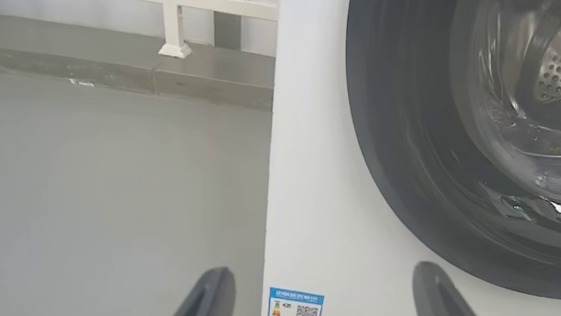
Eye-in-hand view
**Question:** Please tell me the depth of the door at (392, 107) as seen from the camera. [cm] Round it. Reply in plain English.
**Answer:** In camera coordinates, the door at (392, 107) has a depth of 35 cm.

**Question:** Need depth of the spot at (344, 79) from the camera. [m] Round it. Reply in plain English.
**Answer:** From the viewpoint of this photo, the spot at (344, 79) is 0.37 m away.

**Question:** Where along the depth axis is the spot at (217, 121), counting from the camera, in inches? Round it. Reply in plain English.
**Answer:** From where the picture was taken, the spot at (217, 121) is about 43 in away.

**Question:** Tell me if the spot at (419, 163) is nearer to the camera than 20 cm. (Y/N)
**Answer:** N.

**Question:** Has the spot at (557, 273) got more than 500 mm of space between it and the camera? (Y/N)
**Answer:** N.

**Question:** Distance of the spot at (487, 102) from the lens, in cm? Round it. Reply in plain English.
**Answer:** The z-distance from the camera to the spot at (487, 102) is 39 cm.

